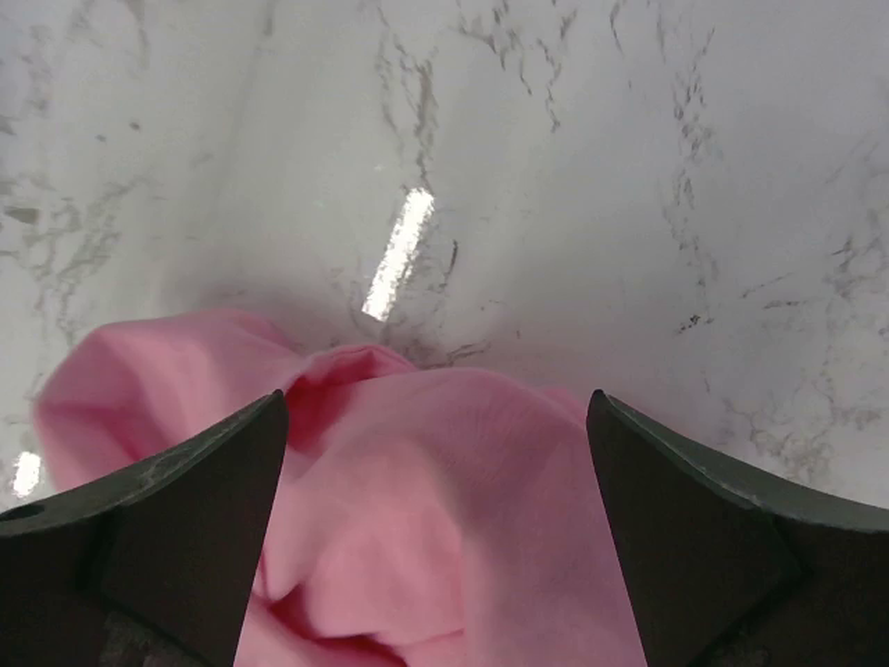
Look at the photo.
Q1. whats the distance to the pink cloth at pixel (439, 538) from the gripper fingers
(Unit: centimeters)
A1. 4.7 cm

